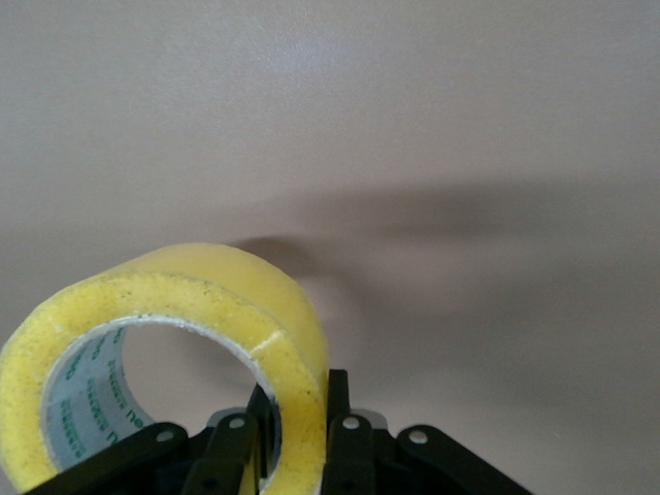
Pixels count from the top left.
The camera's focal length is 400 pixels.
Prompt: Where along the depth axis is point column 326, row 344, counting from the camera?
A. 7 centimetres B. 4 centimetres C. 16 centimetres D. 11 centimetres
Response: C

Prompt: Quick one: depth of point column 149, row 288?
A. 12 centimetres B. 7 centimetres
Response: A

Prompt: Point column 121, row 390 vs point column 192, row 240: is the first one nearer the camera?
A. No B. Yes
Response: B

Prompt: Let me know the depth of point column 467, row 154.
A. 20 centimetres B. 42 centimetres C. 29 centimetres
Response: A

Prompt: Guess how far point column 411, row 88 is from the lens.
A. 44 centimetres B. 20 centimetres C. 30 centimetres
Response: B

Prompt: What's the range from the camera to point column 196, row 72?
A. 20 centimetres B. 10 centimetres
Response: A

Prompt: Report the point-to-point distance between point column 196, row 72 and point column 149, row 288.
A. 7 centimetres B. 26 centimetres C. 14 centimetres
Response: C

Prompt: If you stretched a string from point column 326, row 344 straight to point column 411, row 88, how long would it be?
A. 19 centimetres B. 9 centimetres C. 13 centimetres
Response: C

